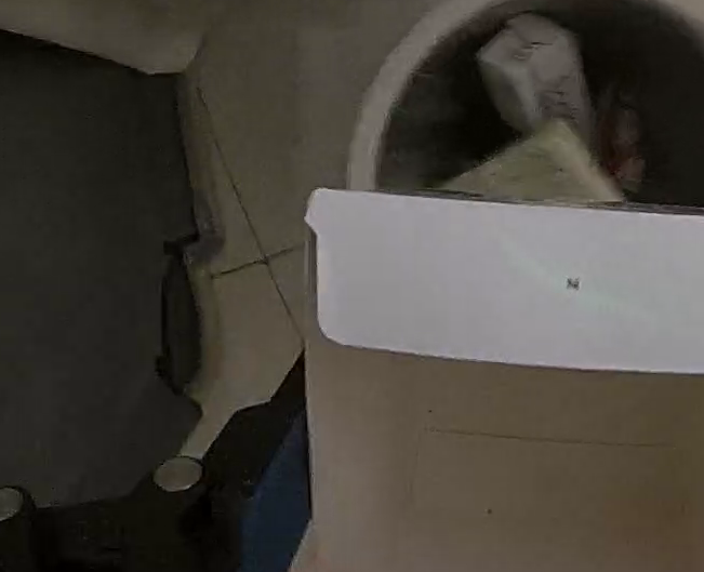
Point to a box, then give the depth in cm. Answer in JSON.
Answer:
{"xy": [562, 444], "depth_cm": 9.1}

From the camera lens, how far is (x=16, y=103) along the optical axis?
0.35m

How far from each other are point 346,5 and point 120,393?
1.198 feet

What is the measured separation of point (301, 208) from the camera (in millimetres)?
607

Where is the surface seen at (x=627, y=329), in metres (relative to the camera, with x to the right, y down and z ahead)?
(0.036, 0.006, 0.083)

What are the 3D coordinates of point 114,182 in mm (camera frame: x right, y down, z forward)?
(-181, -68, 476)

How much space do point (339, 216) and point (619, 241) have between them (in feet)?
0.13

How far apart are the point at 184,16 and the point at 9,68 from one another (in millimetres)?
190

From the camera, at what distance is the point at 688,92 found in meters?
0.35

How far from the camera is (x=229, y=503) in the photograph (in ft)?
0.28

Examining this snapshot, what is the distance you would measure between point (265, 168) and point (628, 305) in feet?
1.77

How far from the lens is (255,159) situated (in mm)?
596

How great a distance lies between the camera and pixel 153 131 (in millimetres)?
530

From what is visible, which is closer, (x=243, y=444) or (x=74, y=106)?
(x=243, y=444)

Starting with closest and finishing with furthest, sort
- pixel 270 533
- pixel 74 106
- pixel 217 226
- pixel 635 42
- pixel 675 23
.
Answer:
pixel 270 533
pixel 675 23
pixel 635 42
pixel 74 106
pixel 217 226

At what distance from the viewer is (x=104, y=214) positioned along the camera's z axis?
18.20 inches

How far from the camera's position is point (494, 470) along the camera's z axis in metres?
0.10

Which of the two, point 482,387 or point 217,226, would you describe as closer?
point 482,387
